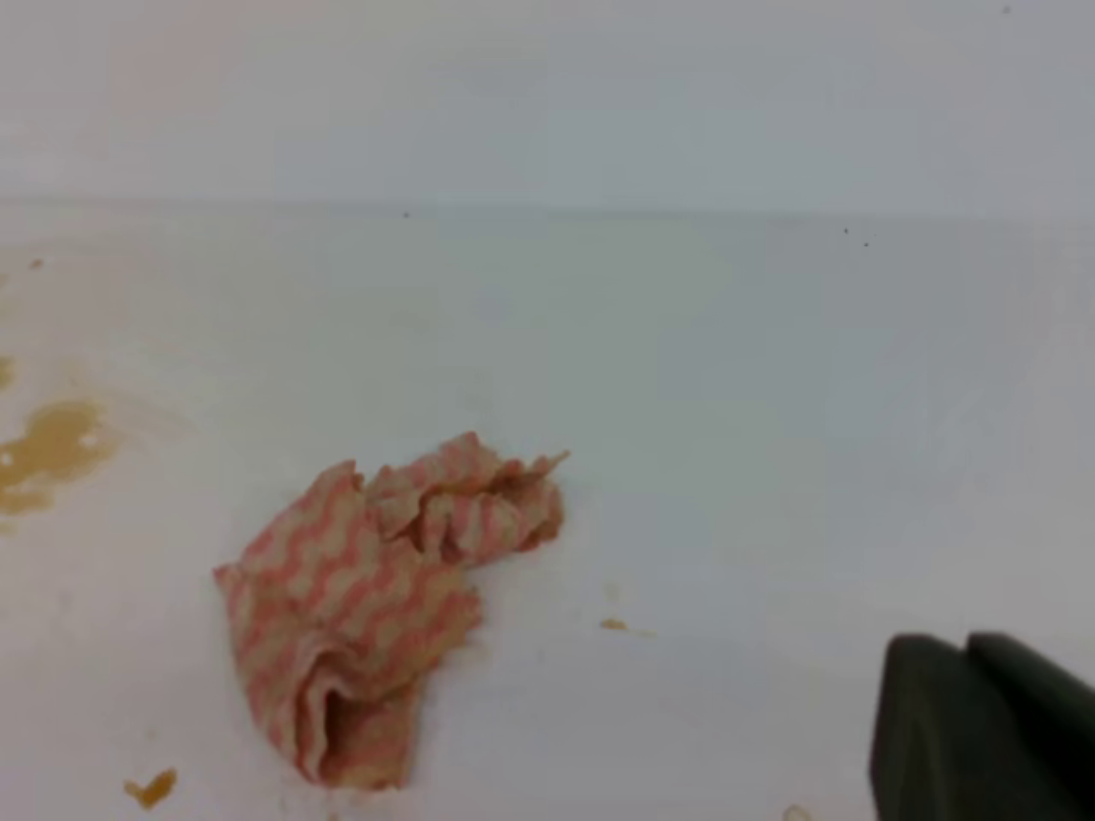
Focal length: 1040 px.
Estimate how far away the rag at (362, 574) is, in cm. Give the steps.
True size ≈ 8.0 cm
Opposite edges: (274, 520), (467, 638)
Size in the image = √((467 - 274)² + (638 - 520)²) = 226 px
Depth = focal length × true size / size in the image = 1040 × 8.0 / 226 = 36.8 cm
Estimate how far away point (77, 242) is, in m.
0.597
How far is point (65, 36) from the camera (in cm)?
60.0
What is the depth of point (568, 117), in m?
0.607
